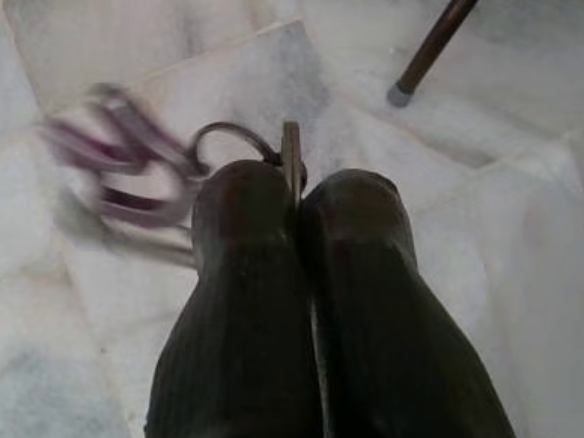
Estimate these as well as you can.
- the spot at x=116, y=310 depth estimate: 68.8 cm
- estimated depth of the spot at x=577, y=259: 67.5 cm
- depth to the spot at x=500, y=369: 66.5 cm
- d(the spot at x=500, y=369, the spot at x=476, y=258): 11.9 cm
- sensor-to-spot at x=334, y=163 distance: 69.3 cm
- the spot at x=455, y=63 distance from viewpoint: 69.9 cm
